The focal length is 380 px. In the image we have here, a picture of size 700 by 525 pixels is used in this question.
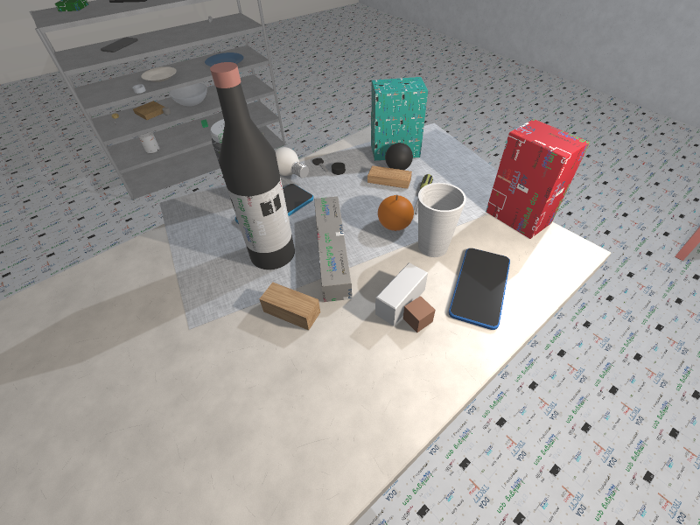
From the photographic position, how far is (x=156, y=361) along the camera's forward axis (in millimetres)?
519

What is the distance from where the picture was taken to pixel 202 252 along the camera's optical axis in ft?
2.15

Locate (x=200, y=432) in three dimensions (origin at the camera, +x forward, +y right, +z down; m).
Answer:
(0.453, -0.177, 0.202)

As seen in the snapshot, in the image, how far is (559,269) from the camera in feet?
1.99

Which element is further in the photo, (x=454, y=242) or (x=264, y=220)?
(x=454, y=242)

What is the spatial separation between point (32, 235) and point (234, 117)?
185.0cm

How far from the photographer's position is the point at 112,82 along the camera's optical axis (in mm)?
1749

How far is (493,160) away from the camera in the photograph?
203.7cm

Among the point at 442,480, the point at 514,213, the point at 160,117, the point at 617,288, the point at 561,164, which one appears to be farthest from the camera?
the point at 160,117

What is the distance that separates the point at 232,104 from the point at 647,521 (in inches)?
51.63

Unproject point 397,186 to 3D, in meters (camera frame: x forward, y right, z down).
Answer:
(0.760, 0.095, -0.151)

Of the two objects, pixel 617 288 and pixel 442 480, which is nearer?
pixel 442 480

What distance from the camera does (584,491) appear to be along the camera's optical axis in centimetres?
99.9

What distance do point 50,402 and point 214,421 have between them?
21.9cm

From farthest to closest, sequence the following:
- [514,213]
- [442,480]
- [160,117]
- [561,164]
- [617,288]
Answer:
[160,117] > [617,288] > [442,480] > [514,213] > [561,164]

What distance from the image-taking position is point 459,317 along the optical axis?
542 millimetres

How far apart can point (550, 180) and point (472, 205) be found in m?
0.17

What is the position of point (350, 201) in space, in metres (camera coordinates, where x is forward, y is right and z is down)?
(0.737, 0.001, -0.117)

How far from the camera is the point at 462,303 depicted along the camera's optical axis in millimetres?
557

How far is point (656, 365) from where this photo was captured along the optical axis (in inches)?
48.35

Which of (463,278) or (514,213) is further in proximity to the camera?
(514,213)

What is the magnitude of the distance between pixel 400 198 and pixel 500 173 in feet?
0.56

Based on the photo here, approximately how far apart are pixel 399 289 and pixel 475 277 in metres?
0.14
